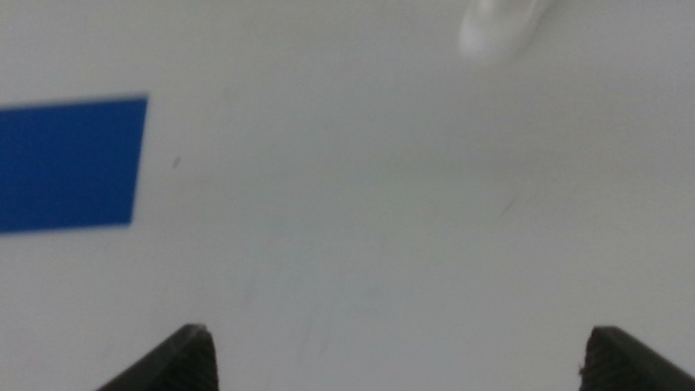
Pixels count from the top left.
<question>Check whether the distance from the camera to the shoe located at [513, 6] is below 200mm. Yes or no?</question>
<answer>no</answer>
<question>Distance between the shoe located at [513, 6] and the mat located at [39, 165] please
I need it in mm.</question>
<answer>It comes to 342mm.</answer>
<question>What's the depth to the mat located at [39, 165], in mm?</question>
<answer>411mm or so.</answer>
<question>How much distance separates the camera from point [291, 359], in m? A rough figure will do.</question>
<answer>Point [291, 359] sits about 0.33m away.</answer>
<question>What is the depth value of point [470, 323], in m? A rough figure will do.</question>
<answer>Its depth is about 0.33m.</answer>
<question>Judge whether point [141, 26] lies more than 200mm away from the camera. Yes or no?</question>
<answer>yes</answer>
